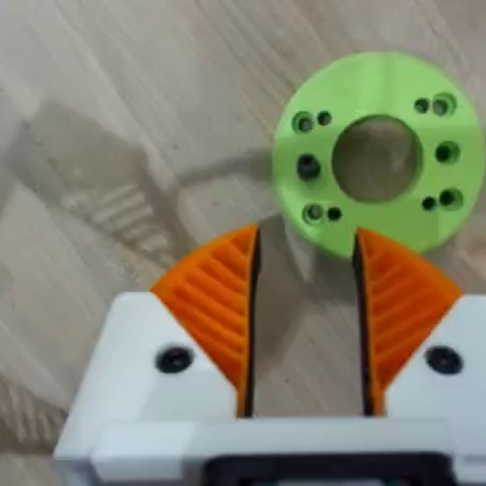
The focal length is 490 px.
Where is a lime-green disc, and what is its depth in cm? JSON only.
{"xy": [375, 83], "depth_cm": 19.9}
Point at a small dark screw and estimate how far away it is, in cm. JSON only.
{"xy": [174, 358], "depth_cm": 11.6}
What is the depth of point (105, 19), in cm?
22.2
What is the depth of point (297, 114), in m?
0.203
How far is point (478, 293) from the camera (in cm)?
22.4
